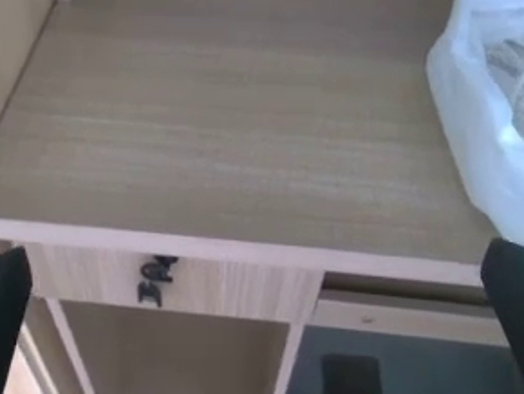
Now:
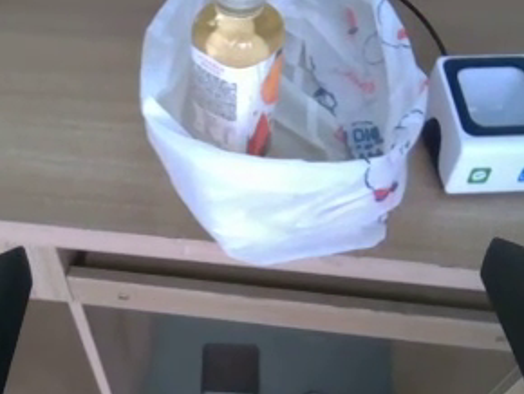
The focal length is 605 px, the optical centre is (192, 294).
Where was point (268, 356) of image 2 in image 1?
[387, 368]
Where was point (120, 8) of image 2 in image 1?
[335, 20]
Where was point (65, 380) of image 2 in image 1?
out of view
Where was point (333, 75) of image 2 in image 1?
out of view
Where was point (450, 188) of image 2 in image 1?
out of view
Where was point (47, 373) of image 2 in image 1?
[184, 387]
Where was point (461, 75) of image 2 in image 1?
out of view
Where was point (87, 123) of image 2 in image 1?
[346, 143]
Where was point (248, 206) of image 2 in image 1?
out of view
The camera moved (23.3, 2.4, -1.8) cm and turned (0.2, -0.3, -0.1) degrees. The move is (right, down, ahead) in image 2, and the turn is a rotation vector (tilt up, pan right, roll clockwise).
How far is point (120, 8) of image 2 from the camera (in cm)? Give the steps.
In image 1: (335, 20)
Lens distortion: small
Without the rotation = (335, 20) rotated by (-0.2, 0.3, 0.1) degrees = (339, 22)
Shift in x = 339 - 120 = 219 px
Pixels from centre = 339 - 192 = 147 px
Depth = (focal length * move right - pixels from centre * move ahead) / shift = (605 * 23.3 - 147 * (-1.8)) / 219 = (14096.5 - (-264.6)) / 219 = 14361.1 / 219 = 65.6 cm
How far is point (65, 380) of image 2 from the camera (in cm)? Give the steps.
In image 1: out of view, so can't triangulate
Depth by eye ≈ 100.3 cm
